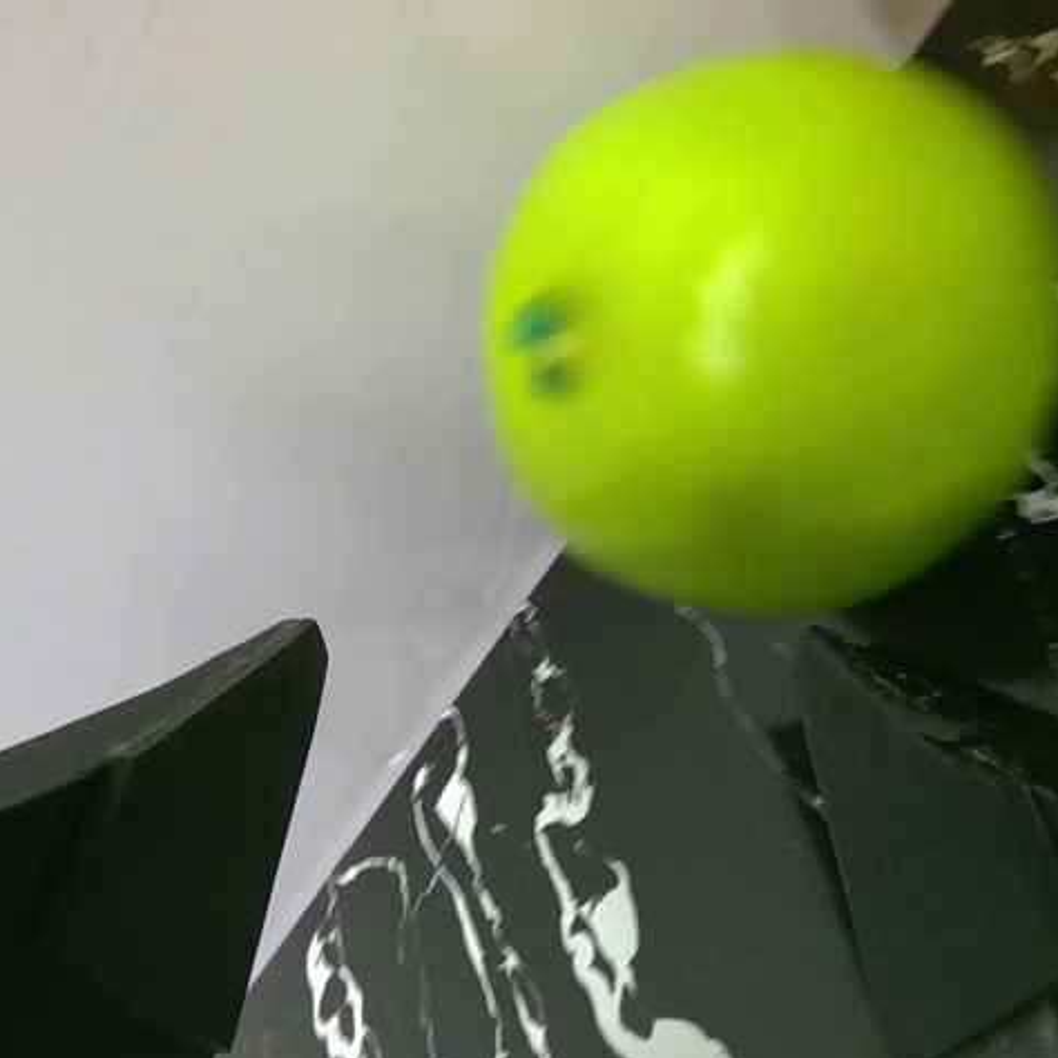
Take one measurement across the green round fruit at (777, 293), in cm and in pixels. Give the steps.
Actual size ≈ 7.2 cm
Opposite edges: (777, 54), (777, 610)
Apparent size = 610 − 54 = 556 px
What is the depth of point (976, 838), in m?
0.082
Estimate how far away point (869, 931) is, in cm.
10.9
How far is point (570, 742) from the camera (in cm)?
19.7
